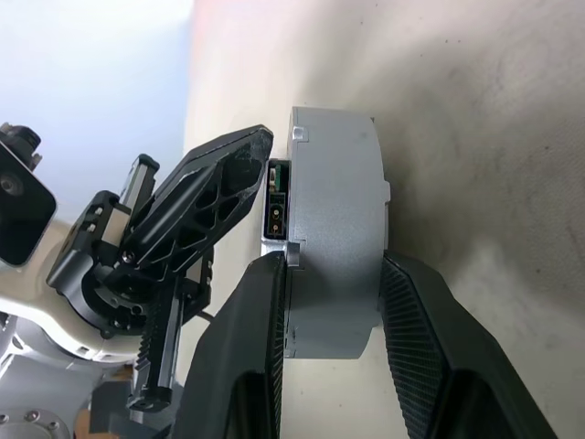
### Hey, how wide's the grey motor housing @ (335, 229)?
A: 2.0 cm
B: 6.1 cm
C: 3.5 cm
C

### Work out how long the grey motor housing @ (335, 229) is.
A: 34.5 cm
B: 7.2 cm
C: 75.3 cm
D: 15.8 cm
B

### Give me the range from the camera to the grey motor housing @ (335, 229).
A: 9.0 cm
B: 5.8 cm
A

